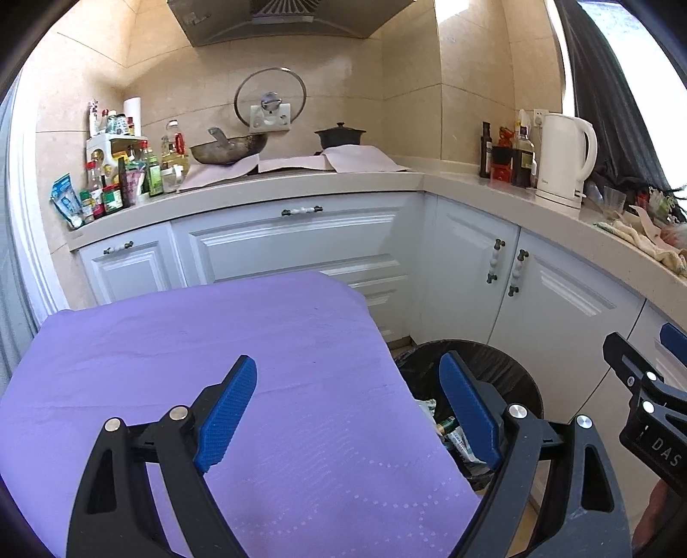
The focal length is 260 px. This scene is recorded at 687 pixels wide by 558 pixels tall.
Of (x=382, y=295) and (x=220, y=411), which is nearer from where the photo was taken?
(x=220, y=411)

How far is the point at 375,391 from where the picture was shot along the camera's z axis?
10.61 inches

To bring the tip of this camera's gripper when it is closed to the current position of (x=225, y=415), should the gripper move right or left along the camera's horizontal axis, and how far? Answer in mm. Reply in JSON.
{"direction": "left", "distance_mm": 43}

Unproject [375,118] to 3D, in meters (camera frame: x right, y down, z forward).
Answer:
(0.141, -0.861, 1.128)

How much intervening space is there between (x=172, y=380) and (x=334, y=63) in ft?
4.512

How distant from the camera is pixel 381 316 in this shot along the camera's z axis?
3.348 feet

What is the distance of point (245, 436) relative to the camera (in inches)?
8.51

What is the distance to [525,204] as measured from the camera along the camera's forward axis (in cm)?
43.7

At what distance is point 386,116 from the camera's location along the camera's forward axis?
1.107 m

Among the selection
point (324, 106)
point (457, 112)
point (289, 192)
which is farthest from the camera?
point (324, 106)

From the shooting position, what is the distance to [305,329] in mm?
365

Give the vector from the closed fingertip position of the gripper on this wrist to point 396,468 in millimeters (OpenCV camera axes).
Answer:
(43, 123, 60)

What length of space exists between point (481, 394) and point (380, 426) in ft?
0.599

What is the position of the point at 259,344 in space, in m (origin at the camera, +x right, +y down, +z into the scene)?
(-0.119, 0.075, 0.336)

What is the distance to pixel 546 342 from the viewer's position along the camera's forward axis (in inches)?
17.97

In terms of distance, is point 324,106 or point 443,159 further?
point 324,106

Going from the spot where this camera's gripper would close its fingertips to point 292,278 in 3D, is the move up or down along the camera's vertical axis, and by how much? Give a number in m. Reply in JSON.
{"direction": "up", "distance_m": 0.054}

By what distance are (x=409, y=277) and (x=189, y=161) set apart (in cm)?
94.9

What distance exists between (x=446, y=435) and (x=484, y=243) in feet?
1.574

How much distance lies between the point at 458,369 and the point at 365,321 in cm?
28.9

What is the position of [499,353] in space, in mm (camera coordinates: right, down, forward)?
(270, 114, 402)

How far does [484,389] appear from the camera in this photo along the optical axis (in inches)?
3.16

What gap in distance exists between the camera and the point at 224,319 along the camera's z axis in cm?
38.4

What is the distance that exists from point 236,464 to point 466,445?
0.333 m

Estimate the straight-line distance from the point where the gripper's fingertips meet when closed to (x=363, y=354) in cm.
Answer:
19.6

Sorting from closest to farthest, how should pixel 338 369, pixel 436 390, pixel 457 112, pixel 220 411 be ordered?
pixel 220 411
pixel 338 369
pixel 436 390
pixel 457 112

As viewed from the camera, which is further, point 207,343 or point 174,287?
point 174,287
